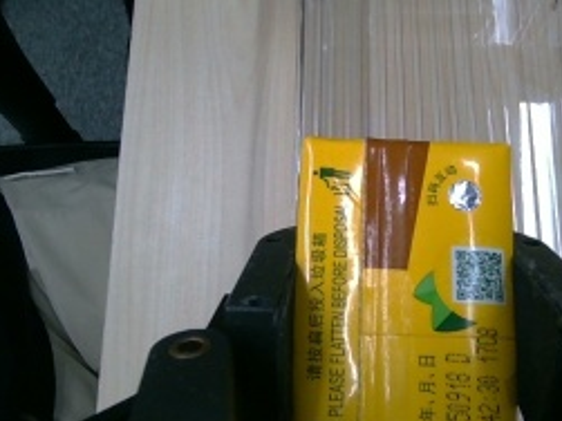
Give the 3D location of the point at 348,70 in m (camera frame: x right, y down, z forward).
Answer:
(0.041, -0.084, 0.293)

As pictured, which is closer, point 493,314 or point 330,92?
point 493,314

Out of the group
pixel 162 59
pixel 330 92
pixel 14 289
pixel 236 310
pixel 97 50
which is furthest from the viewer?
pixel 97 50

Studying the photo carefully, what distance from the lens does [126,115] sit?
0.991ft

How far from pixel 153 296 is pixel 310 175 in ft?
0.69

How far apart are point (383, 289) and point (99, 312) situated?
333 mm

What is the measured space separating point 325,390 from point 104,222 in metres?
0.34

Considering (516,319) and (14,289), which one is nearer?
(516,319)

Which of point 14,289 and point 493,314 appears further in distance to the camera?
point 14,289

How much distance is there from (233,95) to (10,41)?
0.25 meters

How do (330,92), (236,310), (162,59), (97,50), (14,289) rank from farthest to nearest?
1. (97,50)
2. (14,289)
3. (162,59)
4. (330,92)
5. (236,310)

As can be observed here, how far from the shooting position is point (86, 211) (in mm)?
386

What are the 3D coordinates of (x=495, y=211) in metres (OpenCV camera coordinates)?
(0.034, 0.000, 0.074)

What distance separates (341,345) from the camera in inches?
2.79

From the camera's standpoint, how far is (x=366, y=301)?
0.07m

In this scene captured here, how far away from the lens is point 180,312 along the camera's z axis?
26.6cm

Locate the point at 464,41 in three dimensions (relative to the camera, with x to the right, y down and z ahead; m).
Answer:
(0.112, -0.104, 0.288)

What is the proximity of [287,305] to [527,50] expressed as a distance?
0.28 m

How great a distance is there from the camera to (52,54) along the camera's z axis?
3.597 feet

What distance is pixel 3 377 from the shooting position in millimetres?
338

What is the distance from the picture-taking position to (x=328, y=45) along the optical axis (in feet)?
0.98

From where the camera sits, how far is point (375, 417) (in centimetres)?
6.8

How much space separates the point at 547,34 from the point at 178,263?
25.8cm
